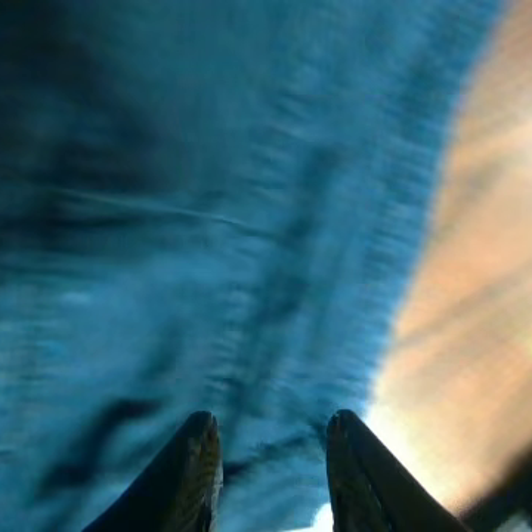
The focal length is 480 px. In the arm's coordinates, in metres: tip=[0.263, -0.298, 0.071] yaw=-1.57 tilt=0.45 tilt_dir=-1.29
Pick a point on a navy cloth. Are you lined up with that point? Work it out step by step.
Navy cloth: pixel (117, 179)
Spot straight below the gripper: (172, 294)
Gap right in the image ≈ -0.014 m
Gap up in the image ≈ 0.040 m
Image right, in the arm's axes = (cos(yaw), sin(yaw)) = (cos(-1.57), sin(-1.57)) = (0.001, -1.000)
Image up, in the arm's axes = (-sin(yaw), cos(yaw)) = (1.000, 0.001)
Move = gap right × image right + gap up × image up = -0.014 × (0.001, -1.000) + 0.040 × (1.000, 0.001) = (0.040, 0.014) m
Target = tip + move = (0.263, -0.298) + (0.040, 0.014) = (0.303, -0.284) m
Length of the move = √(0.040² + 0.014²) = 0.042 m
Lined up (within 0.02 m)? 0.042 ≥ 0.02, so no
